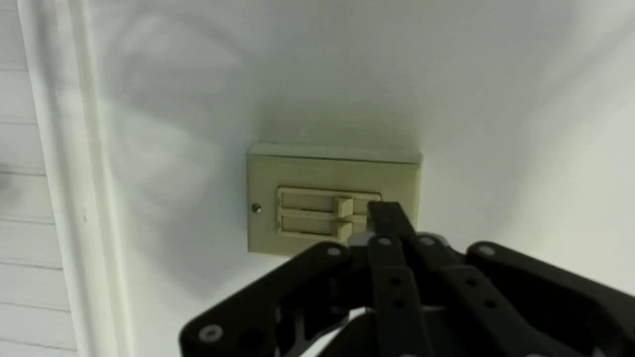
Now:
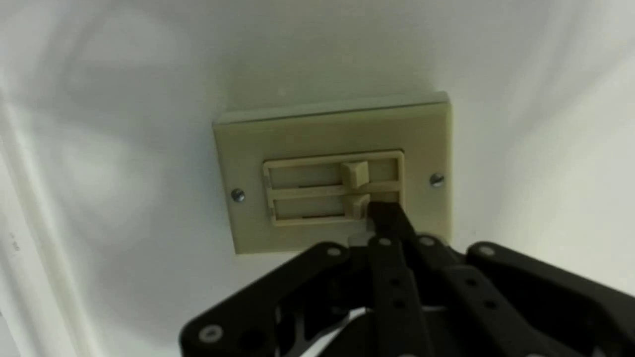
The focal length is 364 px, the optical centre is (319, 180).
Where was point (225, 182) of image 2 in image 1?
[248, 197]
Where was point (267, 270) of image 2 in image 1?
[270, 269]
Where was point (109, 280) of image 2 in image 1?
[147, 256]
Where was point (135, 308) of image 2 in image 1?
[162, 281]
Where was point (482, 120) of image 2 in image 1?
[453, 178]
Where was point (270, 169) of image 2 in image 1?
[282, 193]
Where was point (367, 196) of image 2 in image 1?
[349, 224]
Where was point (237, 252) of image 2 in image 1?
[249, 250]
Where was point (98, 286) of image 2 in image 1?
[138, 260]
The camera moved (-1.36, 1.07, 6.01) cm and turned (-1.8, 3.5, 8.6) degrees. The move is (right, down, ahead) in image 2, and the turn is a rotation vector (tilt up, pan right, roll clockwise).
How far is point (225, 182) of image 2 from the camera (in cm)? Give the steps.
Same point in image 1: (248, 197)
Lens distortion: small
With the camera's turn undone = (248, 197) rotated by (1.8, -3.5, -8.6) degrees = (227, 198)
Parallax in y = 198 - 182 = 16 px
Pixels from centre = 198 - 180 = 18 px
Depth = (focal length × move down - pixels from centre × move ahead) / parallax = (364 × 1.07 - 18 × 6.01) / 16 = (389.48 - 108.18) / 16 = 281.3 / 16 = 17.6 cm
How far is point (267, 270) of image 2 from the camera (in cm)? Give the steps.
Same point in image 1: (270, 269)
Lens distortion: small
With the camera's turn undone = (270, 269) rotated by (1.8, -3.5, -8.6) degrees = (261, 266)
Parallax in x = 261 - 267 = -6 px, too small to triangulate
Estimated depth ≈ 24.3 cm
